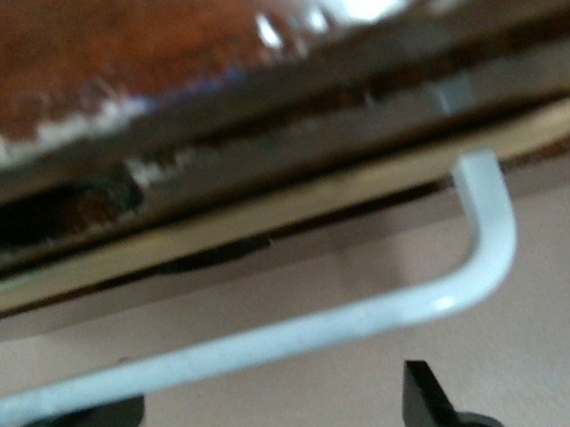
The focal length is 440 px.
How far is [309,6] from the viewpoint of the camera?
47 mm

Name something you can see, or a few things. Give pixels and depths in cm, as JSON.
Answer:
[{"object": "white handle", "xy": [390, 315], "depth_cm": 9.3}, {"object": "drawer", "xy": [275, 206], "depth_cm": 9.2}]

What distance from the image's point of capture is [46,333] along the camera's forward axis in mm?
283

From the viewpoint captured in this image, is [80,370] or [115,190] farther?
[80,370]

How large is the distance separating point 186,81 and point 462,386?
0.751 ft

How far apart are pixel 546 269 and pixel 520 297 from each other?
0.066 feet

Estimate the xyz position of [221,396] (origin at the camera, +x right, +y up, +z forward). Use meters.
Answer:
(-0.036, -0.105, 0.252)

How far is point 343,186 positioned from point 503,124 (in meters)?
0.034

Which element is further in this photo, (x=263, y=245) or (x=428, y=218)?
(x=428, y=218)

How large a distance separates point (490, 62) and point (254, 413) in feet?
0.764

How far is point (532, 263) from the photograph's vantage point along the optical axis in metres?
0.226

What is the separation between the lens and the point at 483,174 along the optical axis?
0.092 m

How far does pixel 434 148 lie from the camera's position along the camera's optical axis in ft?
0.288

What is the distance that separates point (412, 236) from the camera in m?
0.241

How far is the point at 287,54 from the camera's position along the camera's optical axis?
4.7cm

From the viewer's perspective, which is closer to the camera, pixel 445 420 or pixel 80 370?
pixel 445 420

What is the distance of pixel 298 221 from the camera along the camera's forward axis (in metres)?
0.111

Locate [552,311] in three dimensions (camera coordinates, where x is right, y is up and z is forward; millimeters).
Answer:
(138, -50, 220)
